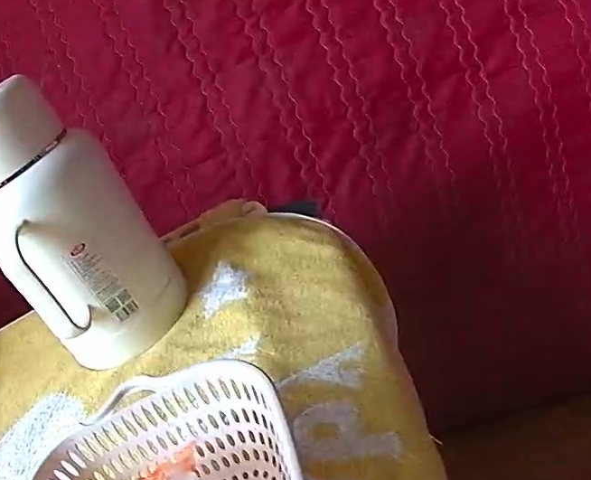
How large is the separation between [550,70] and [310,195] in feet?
1.500

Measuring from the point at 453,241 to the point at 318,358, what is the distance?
23.98 inches

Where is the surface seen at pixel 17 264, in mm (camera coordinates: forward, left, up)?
(386, 210, -8)

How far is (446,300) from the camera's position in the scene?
37.39 inches

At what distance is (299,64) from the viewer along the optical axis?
86.2 cm

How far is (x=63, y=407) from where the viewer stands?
0.422 metres

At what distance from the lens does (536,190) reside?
886mm

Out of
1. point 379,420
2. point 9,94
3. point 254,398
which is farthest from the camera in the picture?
point 9,94

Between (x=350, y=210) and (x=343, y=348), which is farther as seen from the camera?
(x=350, y=210)

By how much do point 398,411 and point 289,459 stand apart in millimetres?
120

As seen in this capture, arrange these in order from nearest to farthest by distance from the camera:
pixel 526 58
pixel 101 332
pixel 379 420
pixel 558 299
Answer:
pixel 379 420 → pixel 101 332 → pixel 526 58 → pixel 558 299

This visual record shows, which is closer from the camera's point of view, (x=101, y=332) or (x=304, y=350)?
(x=304, y=350)

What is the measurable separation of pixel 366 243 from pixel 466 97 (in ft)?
0.978

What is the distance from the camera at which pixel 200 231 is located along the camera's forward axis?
547 millimetres

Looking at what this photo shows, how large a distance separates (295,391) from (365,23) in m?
0.674

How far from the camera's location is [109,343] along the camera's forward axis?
43.6 cm

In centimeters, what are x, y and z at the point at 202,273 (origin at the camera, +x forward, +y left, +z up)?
(49.5, 8.3, -2.8)

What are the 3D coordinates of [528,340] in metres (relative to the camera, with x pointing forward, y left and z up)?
(0.967, -0.437, -0.174)

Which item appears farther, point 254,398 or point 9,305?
point 9,305

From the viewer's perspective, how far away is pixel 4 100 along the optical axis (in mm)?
357

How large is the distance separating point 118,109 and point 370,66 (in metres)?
0.408

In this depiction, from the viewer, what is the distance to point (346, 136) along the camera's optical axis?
0.886 metres

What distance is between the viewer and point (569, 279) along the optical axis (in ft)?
3.044
